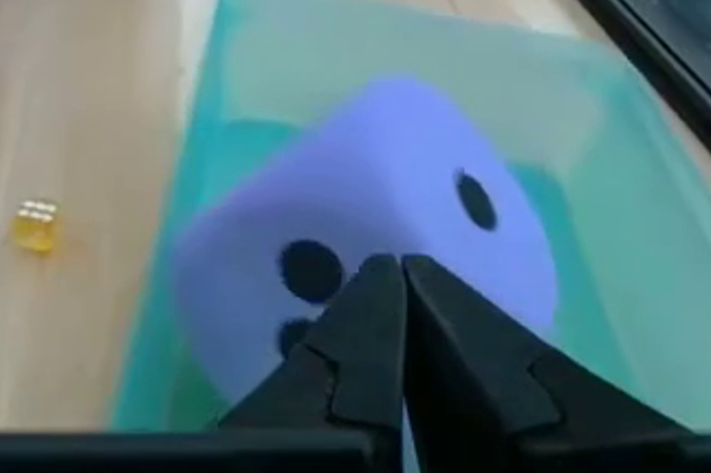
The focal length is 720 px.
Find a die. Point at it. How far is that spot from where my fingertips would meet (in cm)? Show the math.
Where the fingertips would meet: pixel (396, 287), depth ≈ 10.9 cm
Die: pixel (379, 212), depth ≈ 16.3 cm
Forward = object depth − fingertip depth = 16.3 − 10.9 = 5.4 cm
Right of the fingertips ≈ 0.2 cm
Down from the fingertips ≈ -0.8 cm
Distance = √(forward² + right² + down²) = √(5.4² + 0.2² + (-0.8)²) = 5.5 cm
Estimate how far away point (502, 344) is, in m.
0.07
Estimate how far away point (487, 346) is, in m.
0.07
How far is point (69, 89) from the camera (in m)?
0.34
